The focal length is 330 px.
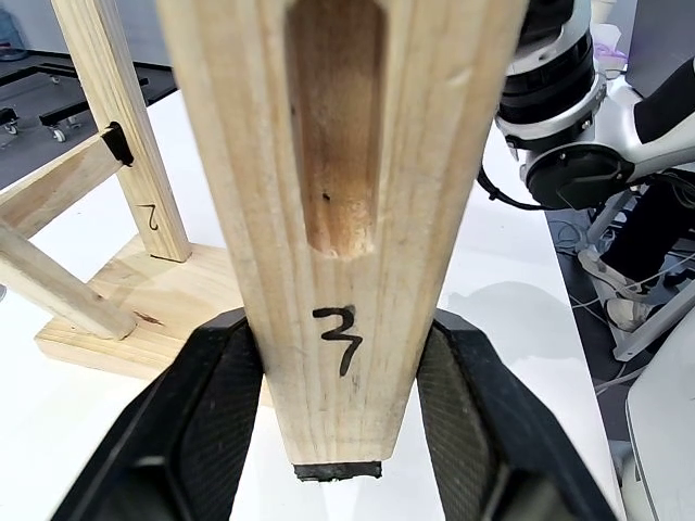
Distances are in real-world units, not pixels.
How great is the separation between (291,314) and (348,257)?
0.02 metres

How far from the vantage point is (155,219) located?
29.1 cm

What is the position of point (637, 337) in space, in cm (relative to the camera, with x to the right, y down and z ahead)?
(86.5, 15.6, 98.1)

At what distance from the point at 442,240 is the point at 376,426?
0.07 meters

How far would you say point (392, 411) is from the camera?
100 millimetres

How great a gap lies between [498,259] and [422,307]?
0.36 metres

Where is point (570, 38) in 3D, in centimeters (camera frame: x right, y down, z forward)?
(12.6, -13.9, 18.5)

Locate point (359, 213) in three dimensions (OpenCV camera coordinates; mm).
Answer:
(2, -13, 61)

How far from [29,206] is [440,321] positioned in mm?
243

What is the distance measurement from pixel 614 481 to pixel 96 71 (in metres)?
0.46

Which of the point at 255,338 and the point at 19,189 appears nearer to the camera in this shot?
the point at 255,338

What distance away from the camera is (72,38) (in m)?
0.21

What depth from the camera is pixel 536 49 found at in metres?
0.19

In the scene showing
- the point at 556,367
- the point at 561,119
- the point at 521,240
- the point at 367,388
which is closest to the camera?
the point at 367,388

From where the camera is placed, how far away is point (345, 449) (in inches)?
4.48

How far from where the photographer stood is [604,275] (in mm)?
1150

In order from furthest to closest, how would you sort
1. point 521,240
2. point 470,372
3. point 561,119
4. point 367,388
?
point 521,240
point 561,119
point 367,388
point 470,372

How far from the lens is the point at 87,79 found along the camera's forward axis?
0.22 meters

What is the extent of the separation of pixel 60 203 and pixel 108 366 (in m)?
0.12

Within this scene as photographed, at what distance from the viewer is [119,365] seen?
25.2 centimetres

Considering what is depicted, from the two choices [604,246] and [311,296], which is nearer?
[311,296]

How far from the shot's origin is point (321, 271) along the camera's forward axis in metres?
0.07

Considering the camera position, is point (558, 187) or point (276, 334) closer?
point (276, 334)
